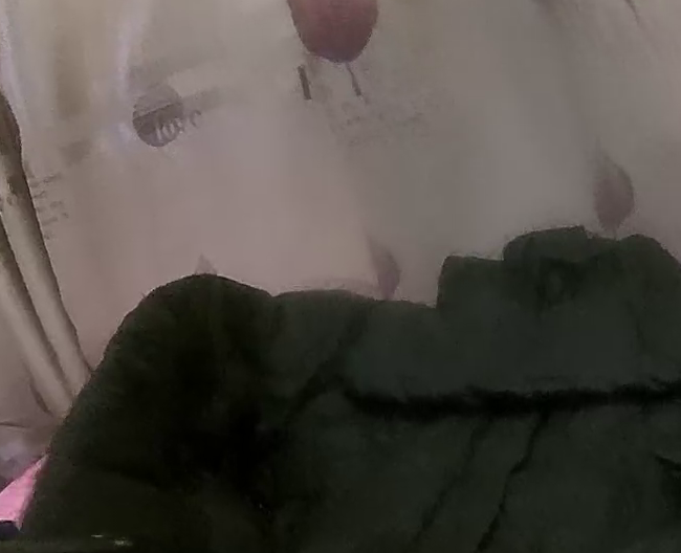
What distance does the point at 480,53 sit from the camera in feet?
2.392

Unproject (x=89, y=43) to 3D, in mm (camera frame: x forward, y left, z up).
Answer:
(893, 308, 289)

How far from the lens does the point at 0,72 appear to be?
881 millimetres

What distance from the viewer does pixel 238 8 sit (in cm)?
83.5

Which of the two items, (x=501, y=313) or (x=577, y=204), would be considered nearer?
(x=501, y=313)

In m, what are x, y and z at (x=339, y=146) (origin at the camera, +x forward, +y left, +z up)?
(0.794, 0.002, 0.134)

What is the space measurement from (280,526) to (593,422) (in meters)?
0.202

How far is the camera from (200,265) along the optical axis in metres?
0.971

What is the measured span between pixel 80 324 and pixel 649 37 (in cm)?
76.1

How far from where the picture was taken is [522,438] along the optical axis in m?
0.468

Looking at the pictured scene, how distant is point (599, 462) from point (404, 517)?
11.3 centimetres

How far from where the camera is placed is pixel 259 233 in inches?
36.37

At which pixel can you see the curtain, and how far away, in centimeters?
(295, 10), 73.3 centimeters

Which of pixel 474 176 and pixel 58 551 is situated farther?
pixel 474 176

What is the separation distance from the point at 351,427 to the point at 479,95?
364 millimetres

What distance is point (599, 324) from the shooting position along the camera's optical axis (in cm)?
59.1

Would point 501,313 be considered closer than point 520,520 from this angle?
No

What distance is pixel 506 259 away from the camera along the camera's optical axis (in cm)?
75.1

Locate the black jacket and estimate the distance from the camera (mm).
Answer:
[556, 492], 391 mm
